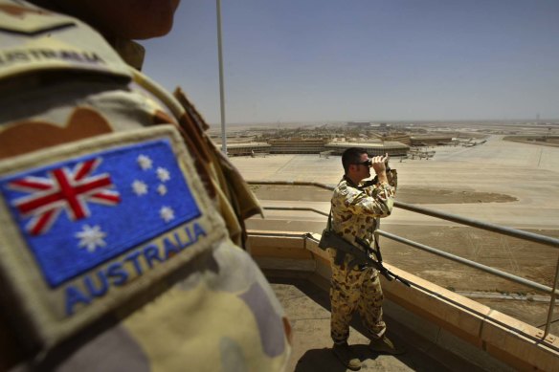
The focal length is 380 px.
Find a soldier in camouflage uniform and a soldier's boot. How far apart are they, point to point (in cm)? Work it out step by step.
Soldier in camouflage uniform: at (351, 226), depth ≈ 295.0 cm
Soldier's boot: at (386, 346), depth ≈ 300.2 cm
Difference across the image ≈ 99.4 cm
Depth difference = 300.2 − 295.0 = 5.2 cm
Total distance = √(difference across the image² + depth difference²) = √(99.4² + 5.2²) = 99.5 cm
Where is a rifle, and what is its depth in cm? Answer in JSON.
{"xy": [357, 254], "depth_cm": 290.6}
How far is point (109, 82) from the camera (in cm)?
100.9
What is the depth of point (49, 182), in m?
0.882
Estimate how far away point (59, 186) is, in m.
0.889
